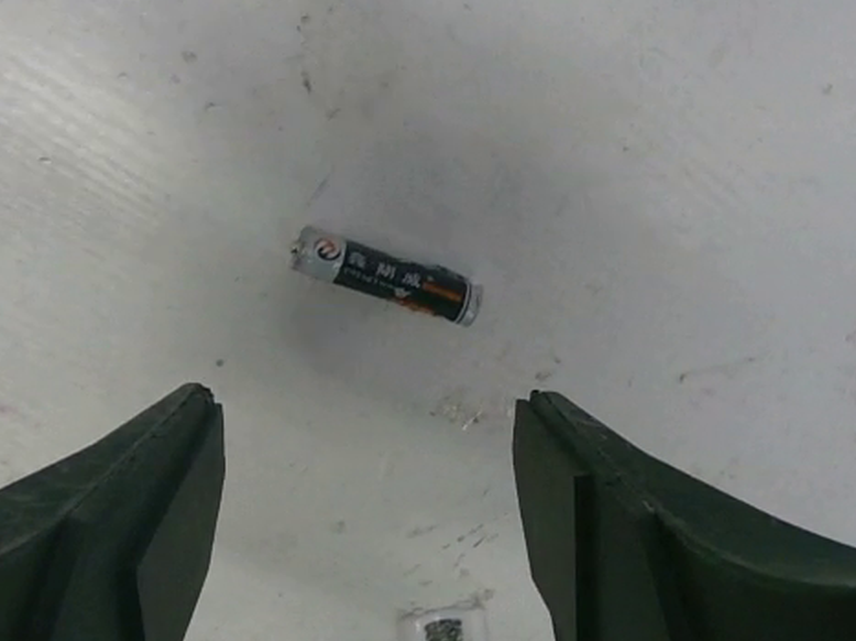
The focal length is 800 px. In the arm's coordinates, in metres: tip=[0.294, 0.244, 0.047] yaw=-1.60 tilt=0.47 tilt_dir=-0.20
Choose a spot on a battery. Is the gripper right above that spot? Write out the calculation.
Battery: pixel (424, 286)
Where the gripper would land: (354, 318)
Gap right in the picture ≈ 0.015 m
Gap up in the picture ≈ 0.009 m
Picture right, in the arm's axes = (cos(yaw), sin(yaw)) = (cos(-1.60), sin(-1.60)) = (-0.029, -1.000)
Picture up, in the arm's axes = (-sin(yaw), cos(yaw)) = (1.000, -0.029)
Move = gap right × picture right + gap up × picture up = 0.015 × (-0.029, -1.000) + 0.009 × (1.000, -0.029) = (0.009, -0.015) m
Goal = tip + move = (0.294, 0.244) + (0.009, -0.015) = (0.303, 0.229) m
Distance to move = √(0.009² + (-0.015)²) = 0.017 m
Lined up (within 0.02 m)? 0.017 < 0.02, so yes
